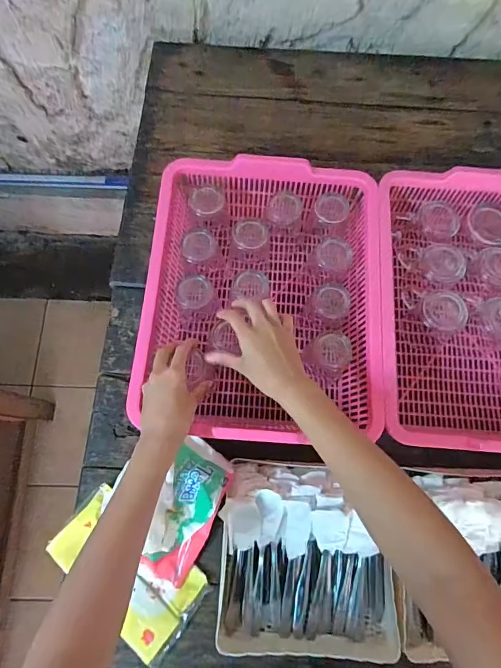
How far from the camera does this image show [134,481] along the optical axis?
401 millimetres

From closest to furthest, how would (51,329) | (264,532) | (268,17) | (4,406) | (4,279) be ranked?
1. (264,532)
2. (268,17)
3. (4,406)
4. (51,329)
5. (4,279)

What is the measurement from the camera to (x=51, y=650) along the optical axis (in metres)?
0.302

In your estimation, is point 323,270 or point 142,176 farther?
point 142,176

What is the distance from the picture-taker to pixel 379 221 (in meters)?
0.560

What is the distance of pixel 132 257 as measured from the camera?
26.04 inches

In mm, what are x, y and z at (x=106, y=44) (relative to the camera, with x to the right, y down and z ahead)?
(-311, -622, 864)

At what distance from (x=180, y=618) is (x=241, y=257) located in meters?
0.479

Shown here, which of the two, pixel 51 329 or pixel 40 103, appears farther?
pixel 51 329

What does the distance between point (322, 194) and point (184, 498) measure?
1.481 feet

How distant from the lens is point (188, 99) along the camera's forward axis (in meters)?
0.743

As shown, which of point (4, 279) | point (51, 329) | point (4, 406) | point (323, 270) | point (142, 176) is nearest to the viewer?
point (323, 270)

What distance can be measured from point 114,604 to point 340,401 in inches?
14.67

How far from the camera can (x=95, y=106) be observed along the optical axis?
103.9cm

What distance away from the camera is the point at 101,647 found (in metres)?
0.317

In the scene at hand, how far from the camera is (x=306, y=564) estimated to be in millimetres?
501

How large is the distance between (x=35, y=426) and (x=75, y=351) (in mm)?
290

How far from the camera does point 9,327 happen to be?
1441 mm

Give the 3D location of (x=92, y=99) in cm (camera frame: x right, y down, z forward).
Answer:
(-39.9, -59.2, 101.4)

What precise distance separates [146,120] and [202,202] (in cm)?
28.2

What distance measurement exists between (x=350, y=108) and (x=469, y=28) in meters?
0.291

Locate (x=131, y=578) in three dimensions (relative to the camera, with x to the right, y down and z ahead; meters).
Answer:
(-0.107, 0.220, 0.362)

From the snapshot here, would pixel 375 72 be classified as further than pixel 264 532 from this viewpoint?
Yes
